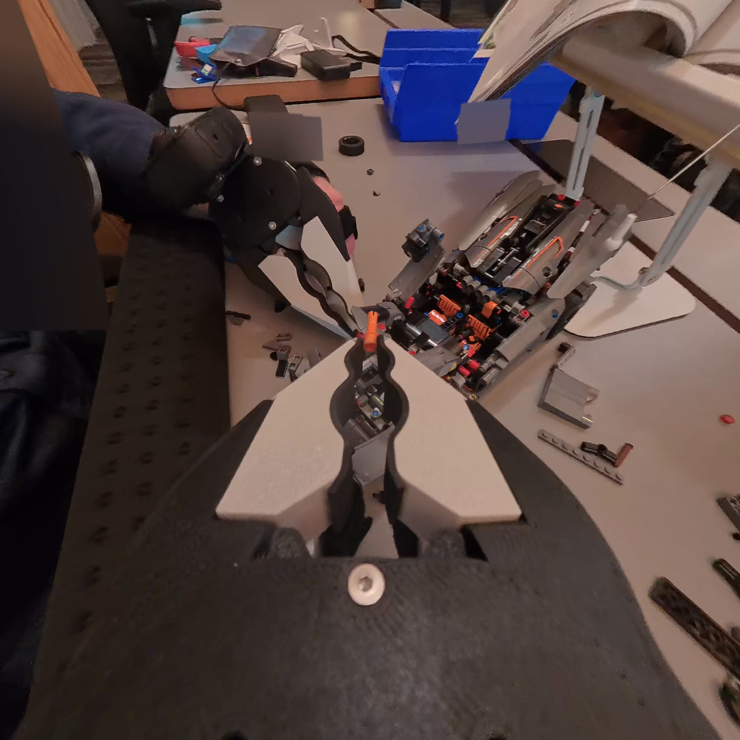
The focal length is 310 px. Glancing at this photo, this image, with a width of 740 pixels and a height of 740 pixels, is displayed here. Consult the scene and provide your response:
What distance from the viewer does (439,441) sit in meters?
0.080

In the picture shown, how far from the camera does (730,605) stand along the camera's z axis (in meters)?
0.193

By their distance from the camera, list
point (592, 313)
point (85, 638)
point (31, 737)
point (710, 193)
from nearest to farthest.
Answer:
point (31, 737), point (85, 638), point (710, 193), point (592, 313)

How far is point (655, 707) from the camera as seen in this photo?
0.040 m

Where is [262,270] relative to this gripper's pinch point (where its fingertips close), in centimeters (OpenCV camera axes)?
(-9.1, -6.8, 10.8)

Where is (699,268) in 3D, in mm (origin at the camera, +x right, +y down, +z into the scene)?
(396, -122, 373)

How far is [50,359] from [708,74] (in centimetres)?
49.7

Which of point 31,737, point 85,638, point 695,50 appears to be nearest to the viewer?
point 31,737

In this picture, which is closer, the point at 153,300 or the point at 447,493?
the point at 447,493

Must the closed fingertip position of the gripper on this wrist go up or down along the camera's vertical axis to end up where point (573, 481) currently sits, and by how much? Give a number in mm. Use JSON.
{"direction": "down", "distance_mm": 98}

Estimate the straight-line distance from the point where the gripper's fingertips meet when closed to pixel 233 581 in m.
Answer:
0.116

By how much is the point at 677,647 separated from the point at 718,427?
178 mm

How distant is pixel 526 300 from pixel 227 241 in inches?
10.20

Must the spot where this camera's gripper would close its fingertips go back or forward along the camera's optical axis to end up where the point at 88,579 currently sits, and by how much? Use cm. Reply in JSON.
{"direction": "forward", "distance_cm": 2.5}

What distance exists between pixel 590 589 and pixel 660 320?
38.6 centimetres

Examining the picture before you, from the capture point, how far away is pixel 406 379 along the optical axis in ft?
0.340

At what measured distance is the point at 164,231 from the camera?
14.05 inches

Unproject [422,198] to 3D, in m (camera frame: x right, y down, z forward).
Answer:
(0.075, -0.247, 0.447)

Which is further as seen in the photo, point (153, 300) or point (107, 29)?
point (107, 29)

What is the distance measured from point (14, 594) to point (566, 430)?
0.421 m

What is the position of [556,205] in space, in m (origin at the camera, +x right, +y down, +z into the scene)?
(0.162, -0.143, 0.270)

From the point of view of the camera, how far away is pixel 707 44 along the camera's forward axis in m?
0.201

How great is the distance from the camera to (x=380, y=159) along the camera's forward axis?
0.511m

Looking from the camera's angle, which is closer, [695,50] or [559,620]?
[559,620]

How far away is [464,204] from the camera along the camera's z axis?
44.1cm

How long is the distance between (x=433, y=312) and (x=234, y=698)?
0.280 meters

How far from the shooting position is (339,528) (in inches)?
8.28
